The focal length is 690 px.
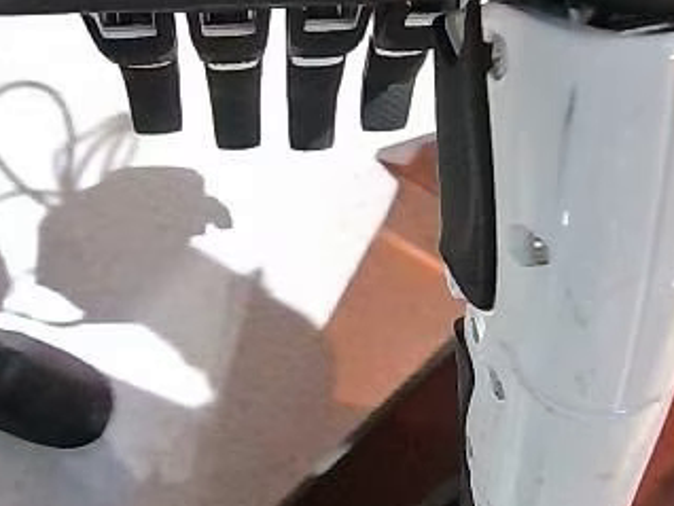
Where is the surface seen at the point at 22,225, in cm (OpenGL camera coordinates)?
(-23.7, 2.0, -49.5)

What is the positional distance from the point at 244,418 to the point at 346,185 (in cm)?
21.2

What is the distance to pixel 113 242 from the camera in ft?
1.698

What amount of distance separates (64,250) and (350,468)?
0.881 ft

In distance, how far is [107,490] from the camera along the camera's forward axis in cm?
49.4

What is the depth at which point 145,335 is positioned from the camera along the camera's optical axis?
0.517 meters

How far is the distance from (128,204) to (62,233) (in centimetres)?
5.4

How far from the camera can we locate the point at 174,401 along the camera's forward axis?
20.45 inches

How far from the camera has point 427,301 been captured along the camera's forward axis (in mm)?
611

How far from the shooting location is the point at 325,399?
564 millimetres

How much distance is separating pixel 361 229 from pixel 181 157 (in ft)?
0.547

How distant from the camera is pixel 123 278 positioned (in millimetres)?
517

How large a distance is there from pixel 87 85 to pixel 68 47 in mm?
36

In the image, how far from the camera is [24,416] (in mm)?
444

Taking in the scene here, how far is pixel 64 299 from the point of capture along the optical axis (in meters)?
0.499

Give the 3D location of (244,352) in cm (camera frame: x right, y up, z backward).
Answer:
(-7.4, -7.8, -54.5)

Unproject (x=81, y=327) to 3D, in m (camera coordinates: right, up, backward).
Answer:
(-0.191, -0.055, -0.502)

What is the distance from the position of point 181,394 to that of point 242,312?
7.8 centimetres
